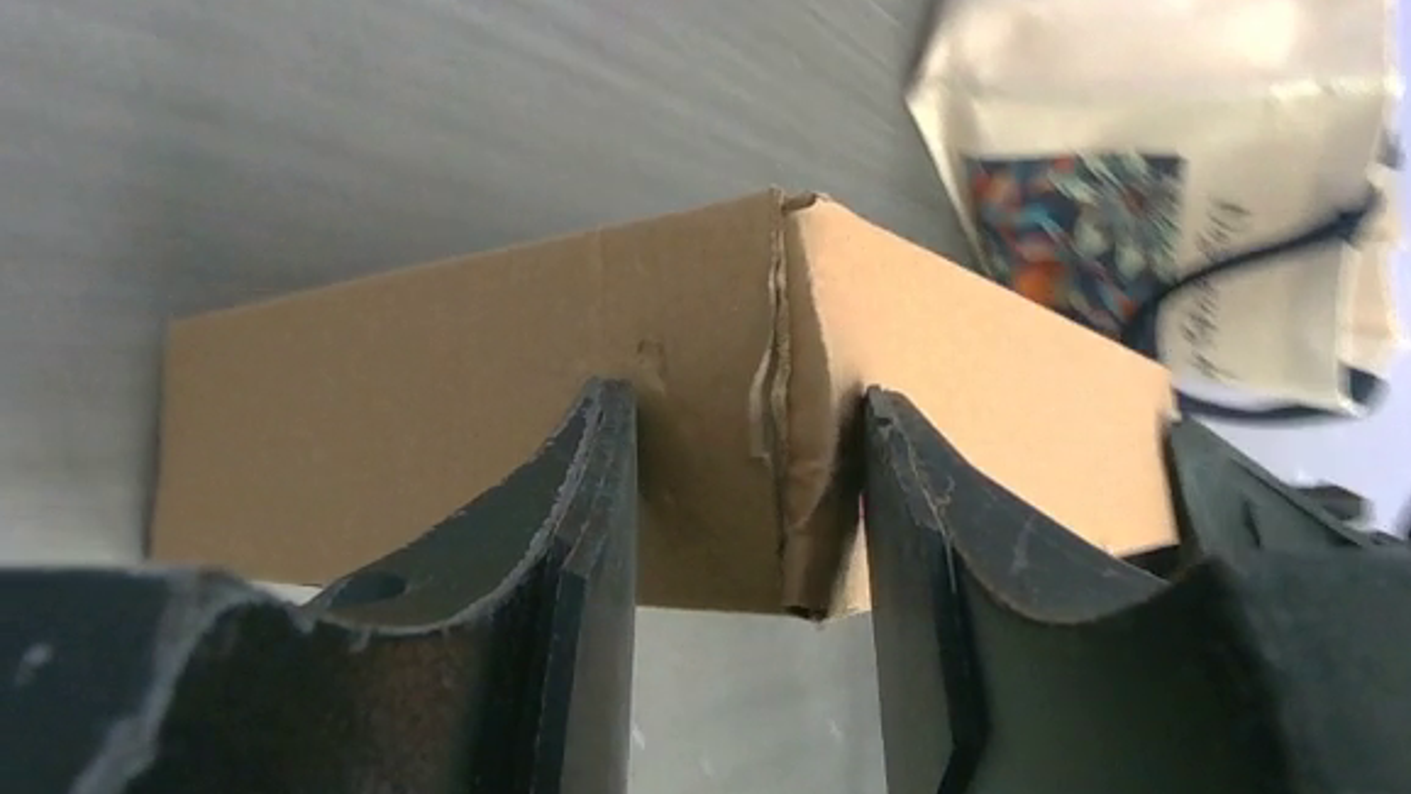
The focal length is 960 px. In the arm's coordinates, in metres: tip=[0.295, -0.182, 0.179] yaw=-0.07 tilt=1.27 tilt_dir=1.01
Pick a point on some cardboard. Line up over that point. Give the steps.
Cardboard: at (338, 414)
Spot straight below the gripper: (217, 414)
Offset right in the picture ≈ -0.016 m (measured in the arm's xy plane; from this camera angle, the point appears right of the landing spot)
Offset up in the picture ≈ 0.000 m
Picture right, in the arm's axes = (cos(yaw), sin(yaw)) = (cos(-0.07), sin(-0.07)) = (0.998, -0.070)
Picture up, in the arm's axes = (-sin(yaw), cos(yaw)) = (0.070, 0.998)
Move = offset right · picture right + offset up · picture up = -0.016 · (0.998, -0.070) + 0.000 · (0.070, 0.998) = (-0.016, 0.001) m
Target = tip + move = (0.295, -0.182) + (-0.016, 0.001) = (0.279, -0.181) m
Distance to move = √((-0.016)² + 0.001²) = 0.016 m
Already lined up (within 0.02 m)? 0.016 < 0.02, so yes
